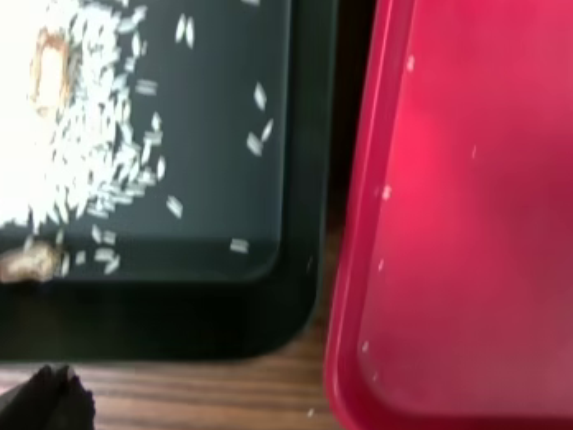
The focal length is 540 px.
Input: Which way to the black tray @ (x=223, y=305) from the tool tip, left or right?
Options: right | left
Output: left
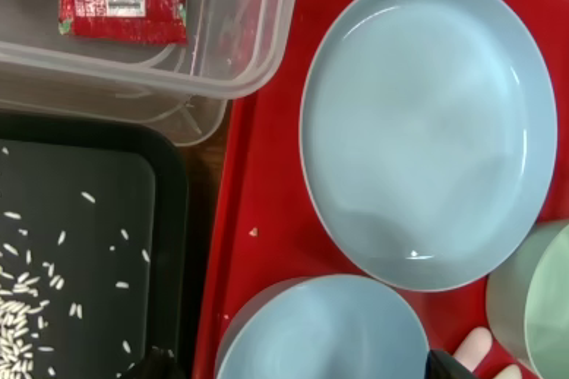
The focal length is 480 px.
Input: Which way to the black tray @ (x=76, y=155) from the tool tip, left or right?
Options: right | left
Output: left
